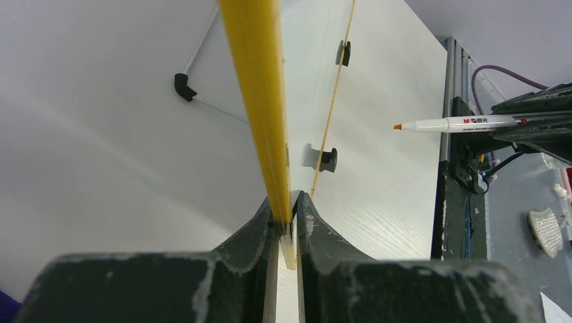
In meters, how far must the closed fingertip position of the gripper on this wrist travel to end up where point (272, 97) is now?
0.102

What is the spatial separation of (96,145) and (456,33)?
0.765m

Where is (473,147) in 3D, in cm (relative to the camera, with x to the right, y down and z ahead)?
(32.1, -2.6, 50.9)

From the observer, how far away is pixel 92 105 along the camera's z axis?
0.679 feet

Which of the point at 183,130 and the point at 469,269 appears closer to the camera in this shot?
the point at 469,269

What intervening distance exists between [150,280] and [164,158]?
0.687ft

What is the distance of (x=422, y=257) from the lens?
1.207 feet

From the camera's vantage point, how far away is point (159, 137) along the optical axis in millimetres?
227

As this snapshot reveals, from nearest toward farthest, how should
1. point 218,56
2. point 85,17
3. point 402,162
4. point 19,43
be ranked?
point 19,43 < point 85,17 < point 218,56 < point 402,162

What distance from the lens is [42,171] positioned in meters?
0.180

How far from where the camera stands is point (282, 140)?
6.2cm

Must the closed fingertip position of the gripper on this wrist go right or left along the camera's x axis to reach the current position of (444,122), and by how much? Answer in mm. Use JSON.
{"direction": "right", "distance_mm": 98}

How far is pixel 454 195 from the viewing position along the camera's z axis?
453mm

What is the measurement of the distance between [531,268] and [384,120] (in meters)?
0.436

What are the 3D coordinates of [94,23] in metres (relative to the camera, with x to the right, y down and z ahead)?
(-0.154, -0.109, 0.225)

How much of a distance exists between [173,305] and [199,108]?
9.53 inches

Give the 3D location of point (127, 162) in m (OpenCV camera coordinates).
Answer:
(-0.118, 0.000, 0.209)

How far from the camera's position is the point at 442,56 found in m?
0.612

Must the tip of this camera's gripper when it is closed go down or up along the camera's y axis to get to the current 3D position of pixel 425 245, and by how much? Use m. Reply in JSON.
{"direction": "down", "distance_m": 0.090}

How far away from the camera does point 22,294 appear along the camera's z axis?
16.0cm

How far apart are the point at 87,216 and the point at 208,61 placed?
0.547ft

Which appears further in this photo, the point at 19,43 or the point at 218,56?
the point at 218,56

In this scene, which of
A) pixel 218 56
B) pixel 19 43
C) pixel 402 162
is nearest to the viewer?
pixel 19 43

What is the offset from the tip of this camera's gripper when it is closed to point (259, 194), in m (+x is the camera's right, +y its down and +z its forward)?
(-0.026, 0.010, 0.113)

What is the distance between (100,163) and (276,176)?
0.590 ft

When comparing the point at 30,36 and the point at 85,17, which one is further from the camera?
the point at 85,17

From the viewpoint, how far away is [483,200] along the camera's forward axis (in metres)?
0.501
